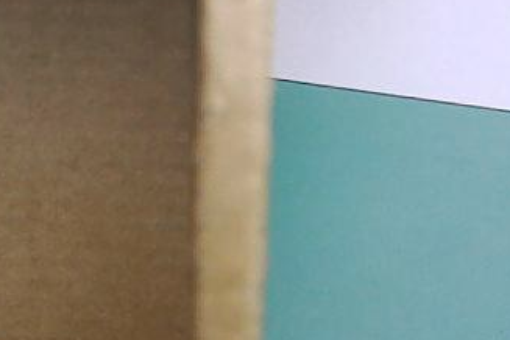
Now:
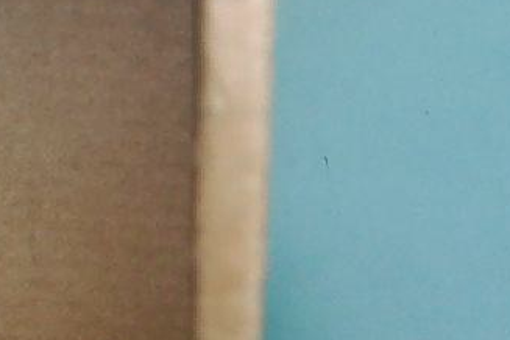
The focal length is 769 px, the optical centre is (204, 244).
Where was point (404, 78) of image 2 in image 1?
[493, 299]
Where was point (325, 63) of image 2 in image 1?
[430, 281]
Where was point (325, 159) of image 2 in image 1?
out of view
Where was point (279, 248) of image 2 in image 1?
out of view
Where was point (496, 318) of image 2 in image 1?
out of view
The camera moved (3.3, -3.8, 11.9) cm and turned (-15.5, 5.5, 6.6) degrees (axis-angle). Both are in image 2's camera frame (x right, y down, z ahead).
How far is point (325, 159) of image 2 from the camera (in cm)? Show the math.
Match in image 1: out of view, so can't triangulate
Depth ≈ 38.2 cm
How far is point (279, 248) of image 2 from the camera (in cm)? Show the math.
Match in image 1: out of view, so can't triangulate
Depth ≈ 37.4 cm
